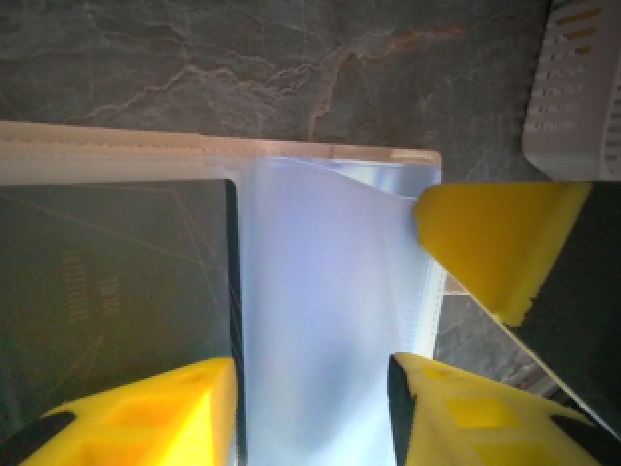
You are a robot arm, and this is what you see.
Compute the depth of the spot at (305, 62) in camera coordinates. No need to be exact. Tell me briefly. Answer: The spot at (305, 62) is at a depth of 11 cm.
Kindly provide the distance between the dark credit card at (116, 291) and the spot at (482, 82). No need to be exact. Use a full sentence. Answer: The 3D distance between the dark credit card at (116, 291) and the spot at (482, 82) comes to 18 cm.
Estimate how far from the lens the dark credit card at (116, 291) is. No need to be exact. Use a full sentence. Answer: Relative to the camera, the dark credit card at (116, 291) sits at a depth of 9 cm.
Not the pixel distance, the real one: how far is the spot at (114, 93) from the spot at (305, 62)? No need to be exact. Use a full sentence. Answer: A string stretched from the spot at (114, 93) to the spot at (305, 62) would measure 6 cm.
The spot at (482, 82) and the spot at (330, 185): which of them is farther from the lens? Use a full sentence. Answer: Of the spot at (482, 82) and the spot at (330, 185), the one with the larger depth is the spot at (482, 82).
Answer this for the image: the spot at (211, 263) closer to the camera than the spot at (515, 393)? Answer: nope
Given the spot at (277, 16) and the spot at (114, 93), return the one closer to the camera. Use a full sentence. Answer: Looking at the spot at (277, 16) and the spot at (114, 93), what sits nearer the lens is the spot at (114, 93).
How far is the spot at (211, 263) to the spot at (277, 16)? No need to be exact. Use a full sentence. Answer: The vector from the spot at (211, 263) to the spot at (277, 16) has a length of 7 cm.
